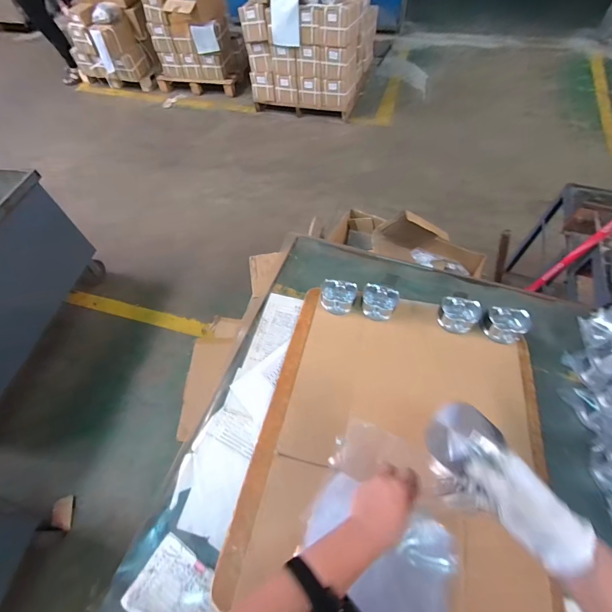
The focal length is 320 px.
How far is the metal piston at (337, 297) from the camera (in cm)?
75.0
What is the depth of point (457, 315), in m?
0.696
